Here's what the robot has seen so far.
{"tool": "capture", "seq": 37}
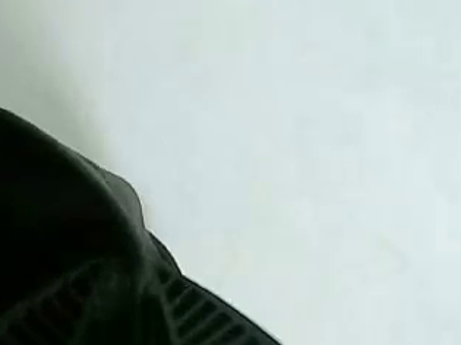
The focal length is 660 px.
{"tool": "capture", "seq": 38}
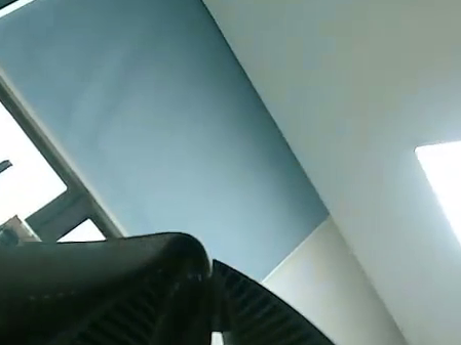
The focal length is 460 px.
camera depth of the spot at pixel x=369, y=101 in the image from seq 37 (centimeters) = 26.1
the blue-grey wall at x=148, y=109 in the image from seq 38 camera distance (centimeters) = 212.4
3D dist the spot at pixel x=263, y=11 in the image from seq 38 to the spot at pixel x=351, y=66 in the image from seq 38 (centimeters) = 42.4
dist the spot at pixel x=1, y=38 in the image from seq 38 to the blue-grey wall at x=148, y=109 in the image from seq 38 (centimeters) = 64.8
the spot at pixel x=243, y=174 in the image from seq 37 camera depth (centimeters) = 24.9
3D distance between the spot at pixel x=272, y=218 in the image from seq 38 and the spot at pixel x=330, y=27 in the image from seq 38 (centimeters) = 113.0
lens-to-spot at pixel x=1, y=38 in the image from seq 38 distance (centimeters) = 187.6
